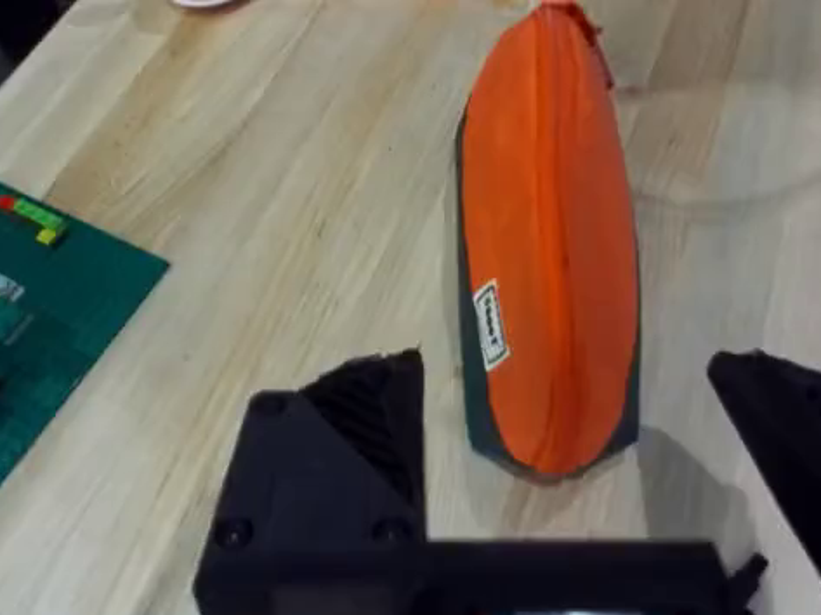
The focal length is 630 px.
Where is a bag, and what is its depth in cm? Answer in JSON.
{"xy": [547, 252], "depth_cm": 23.3}
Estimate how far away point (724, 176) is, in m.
0.354
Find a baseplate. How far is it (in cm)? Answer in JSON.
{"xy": [89, 278], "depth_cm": 35.3}
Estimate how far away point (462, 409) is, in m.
0.307
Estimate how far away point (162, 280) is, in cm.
35.1
